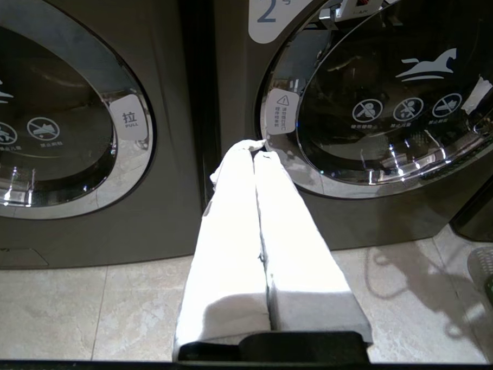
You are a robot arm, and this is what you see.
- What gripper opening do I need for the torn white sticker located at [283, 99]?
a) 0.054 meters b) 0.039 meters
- a)
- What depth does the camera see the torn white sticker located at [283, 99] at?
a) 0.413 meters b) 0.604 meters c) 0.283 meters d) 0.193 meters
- b)
